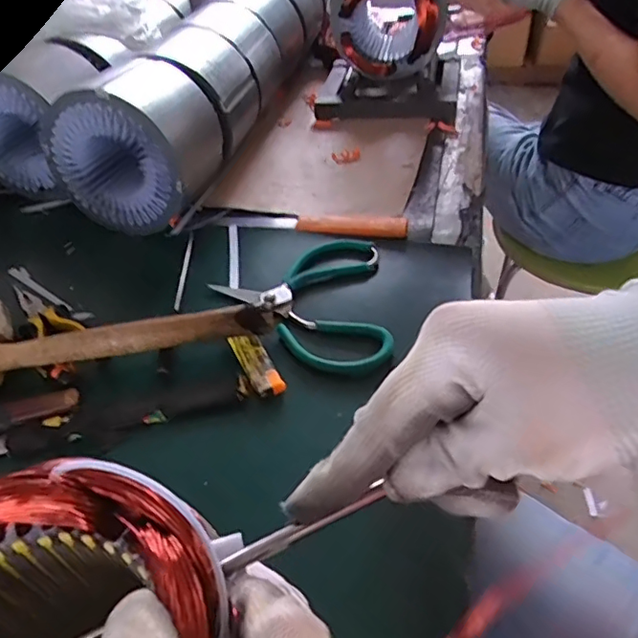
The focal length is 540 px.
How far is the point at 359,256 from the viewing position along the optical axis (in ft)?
1.749

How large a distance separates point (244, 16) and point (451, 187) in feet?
1.273

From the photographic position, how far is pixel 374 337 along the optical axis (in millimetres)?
454

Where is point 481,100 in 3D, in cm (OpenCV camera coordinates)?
(24.0, -32.2, 80.4)

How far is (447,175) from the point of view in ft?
2.174

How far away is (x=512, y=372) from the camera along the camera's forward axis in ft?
0.600

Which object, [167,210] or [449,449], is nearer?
[449,449]

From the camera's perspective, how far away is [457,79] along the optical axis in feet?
2.758

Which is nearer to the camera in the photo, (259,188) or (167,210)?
(167,210)

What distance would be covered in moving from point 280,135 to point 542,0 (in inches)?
17.69

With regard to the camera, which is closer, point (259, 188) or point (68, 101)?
point (68, 101)

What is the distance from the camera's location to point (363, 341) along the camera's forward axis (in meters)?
0.454

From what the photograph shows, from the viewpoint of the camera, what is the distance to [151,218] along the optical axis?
22.92 inches

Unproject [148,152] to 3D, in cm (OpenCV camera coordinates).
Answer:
(-16.7, -16.3, 53.0)

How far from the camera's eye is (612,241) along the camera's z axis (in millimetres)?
972

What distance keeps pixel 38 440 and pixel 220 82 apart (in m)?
0.428

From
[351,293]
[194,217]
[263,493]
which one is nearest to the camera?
[263,493]

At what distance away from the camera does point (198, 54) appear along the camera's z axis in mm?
623

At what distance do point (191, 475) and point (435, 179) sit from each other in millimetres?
457

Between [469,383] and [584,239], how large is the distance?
895mm

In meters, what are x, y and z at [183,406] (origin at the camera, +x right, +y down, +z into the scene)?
(-0.105, 0.067, 0.422)

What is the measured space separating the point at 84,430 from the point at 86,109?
0.310 metres

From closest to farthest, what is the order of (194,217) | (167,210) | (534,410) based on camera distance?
1. (534,410)
2. (167,210)
3. (194,217)
